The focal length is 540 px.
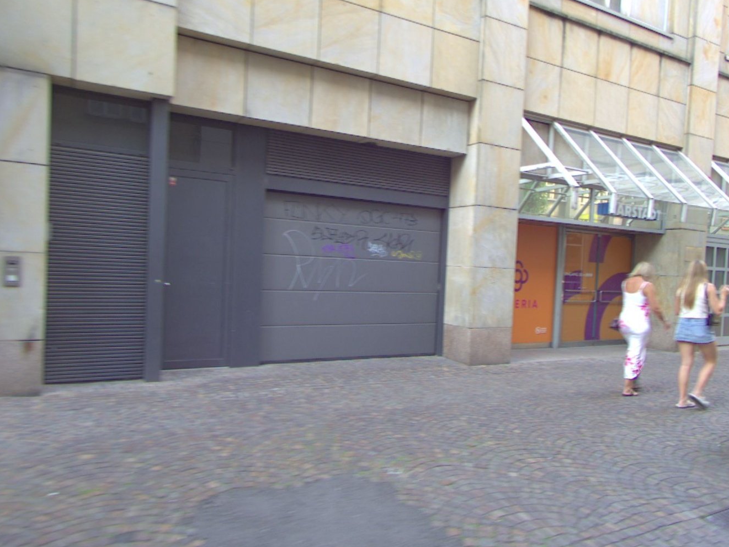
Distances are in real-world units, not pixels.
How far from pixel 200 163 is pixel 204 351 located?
2.30 meters

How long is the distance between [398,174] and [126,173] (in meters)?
3.87

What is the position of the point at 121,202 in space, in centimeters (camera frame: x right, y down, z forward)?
(-271, -76, 605)

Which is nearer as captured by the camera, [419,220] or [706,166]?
[419,220]

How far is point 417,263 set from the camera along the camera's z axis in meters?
8.69

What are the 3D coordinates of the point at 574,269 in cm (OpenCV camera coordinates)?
(421, -7, 1094)

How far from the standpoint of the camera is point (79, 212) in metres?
5.87

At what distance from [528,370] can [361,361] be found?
252 cm

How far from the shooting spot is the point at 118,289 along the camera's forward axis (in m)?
6.10

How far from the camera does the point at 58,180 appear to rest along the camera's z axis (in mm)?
5762

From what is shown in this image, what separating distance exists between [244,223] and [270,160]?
892 mm

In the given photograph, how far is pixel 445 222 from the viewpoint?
872 cm

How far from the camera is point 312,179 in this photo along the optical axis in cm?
760

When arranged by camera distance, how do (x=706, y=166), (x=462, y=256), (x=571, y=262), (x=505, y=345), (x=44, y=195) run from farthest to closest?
1. (x=706, y=166)
2. (x=571, y=262)
3. (x=505, y=345)
4. (x=462, y=256)
5. (x=44, y=195)

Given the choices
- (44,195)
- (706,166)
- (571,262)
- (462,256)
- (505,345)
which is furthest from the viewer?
(706,166)

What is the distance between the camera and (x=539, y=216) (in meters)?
9.44

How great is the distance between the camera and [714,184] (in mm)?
10128

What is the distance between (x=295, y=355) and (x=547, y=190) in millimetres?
5141

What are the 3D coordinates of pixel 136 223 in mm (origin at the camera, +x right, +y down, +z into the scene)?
(-2598, -548, 6158)

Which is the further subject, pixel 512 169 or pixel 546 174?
pixel 546 174

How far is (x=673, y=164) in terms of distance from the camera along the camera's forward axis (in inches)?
428

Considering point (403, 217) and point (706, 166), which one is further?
point (706, 166)

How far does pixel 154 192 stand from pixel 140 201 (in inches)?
9.0
